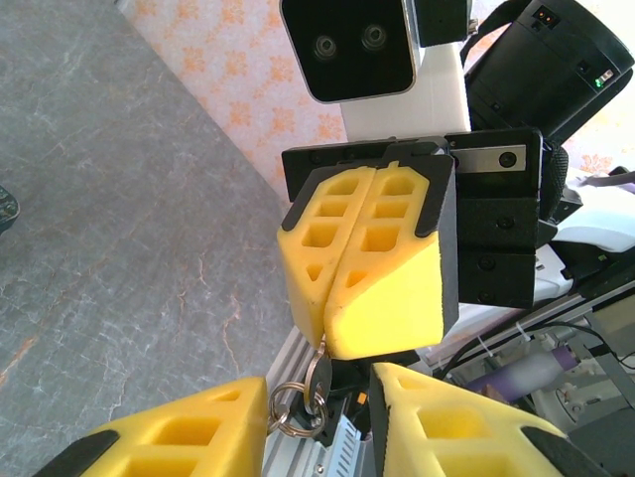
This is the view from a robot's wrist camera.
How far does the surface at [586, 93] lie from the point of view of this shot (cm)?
Its depth is about 18.2 cm.
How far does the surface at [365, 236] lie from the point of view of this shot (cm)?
Its depth is about 11.1 cm.
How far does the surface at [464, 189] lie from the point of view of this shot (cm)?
Its depth is about 15.3 cm.
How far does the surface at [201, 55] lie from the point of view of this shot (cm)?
Its depth is about 77.8 cm.
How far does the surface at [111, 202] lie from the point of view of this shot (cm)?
Its depth is about 45.1 cm.
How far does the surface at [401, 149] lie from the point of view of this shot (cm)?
Its depth is about 13.9 cm.
